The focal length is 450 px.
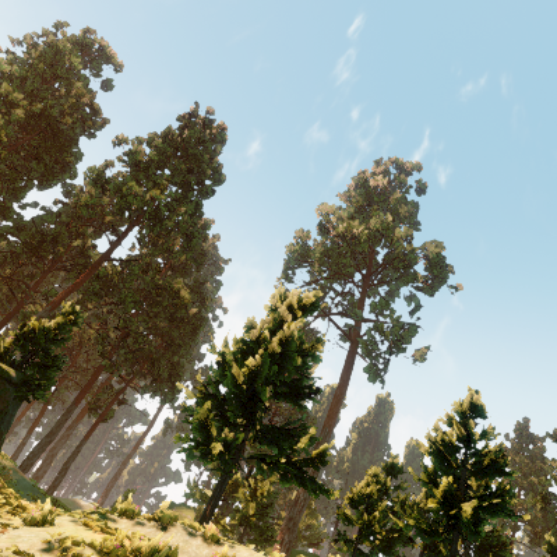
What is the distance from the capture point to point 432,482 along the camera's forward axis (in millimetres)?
14102

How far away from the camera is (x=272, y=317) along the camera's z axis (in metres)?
18.7

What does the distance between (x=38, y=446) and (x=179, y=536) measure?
31.0 m

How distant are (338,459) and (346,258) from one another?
41.9 metres

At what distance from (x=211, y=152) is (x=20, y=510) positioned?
34.2 metres

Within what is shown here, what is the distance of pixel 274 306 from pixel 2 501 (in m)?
11.0

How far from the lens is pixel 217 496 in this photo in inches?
638

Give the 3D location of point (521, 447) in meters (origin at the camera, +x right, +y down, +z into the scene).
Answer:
(36.33, 24.69, 66.86)

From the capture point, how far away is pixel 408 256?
169 ft

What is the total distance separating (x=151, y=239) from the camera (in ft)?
132

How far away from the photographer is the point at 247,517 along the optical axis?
119 ft

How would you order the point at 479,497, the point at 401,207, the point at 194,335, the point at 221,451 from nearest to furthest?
1. the point at 479,497
2. the point at 221,451
3. the point at 194,335
4. the point at 401,207

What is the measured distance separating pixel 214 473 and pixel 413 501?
2591cm

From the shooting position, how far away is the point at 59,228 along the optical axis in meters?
43.3

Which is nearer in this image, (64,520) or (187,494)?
(64,520)

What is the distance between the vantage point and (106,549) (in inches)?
370

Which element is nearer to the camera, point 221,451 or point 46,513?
point 46,513

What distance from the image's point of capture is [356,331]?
178ft

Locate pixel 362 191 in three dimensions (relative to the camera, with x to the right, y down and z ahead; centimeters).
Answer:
(1285, -1328, 6547)

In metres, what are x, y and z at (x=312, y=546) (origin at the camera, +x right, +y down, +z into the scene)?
(4.69, 33.40, 61.05)

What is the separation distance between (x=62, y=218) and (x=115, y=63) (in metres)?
21.7

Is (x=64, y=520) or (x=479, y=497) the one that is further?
(x=479, y=497)

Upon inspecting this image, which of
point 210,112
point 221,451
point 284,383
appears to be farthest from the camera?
point 210,112
